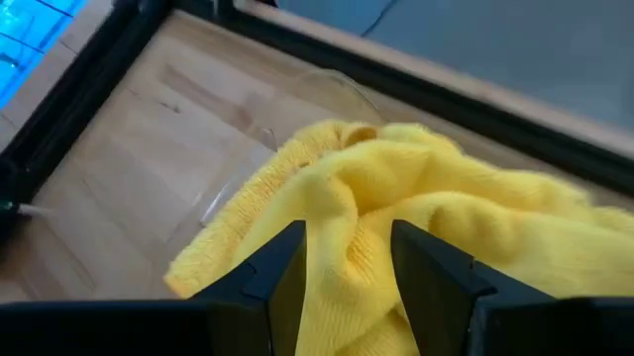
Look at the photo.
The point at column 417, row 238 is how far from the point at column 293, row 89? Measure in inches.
~9.6 inches.
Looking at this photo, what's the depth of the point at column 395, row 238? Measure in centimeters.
~10.2 centimeters.
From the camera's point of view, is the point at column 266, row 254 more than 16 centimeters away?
No.
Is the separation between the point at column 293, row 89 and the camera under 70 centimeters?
Yes.
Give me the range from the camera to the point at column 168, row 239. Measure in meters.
~0.300 meters.
